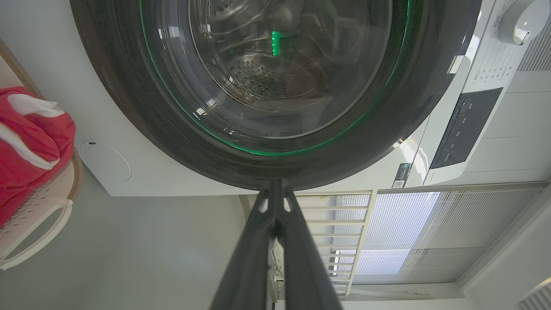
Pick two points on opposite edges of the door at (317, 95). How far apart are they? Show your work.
Actual span ≈ 46.8 cm
Edges: (109, 95), (442, 95)
Span in pixels = 442 - 109 = 333 px
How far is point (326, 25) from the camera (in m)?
0.306
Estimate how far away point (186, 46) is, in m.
0.322
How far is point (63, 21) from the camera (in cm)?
28.0
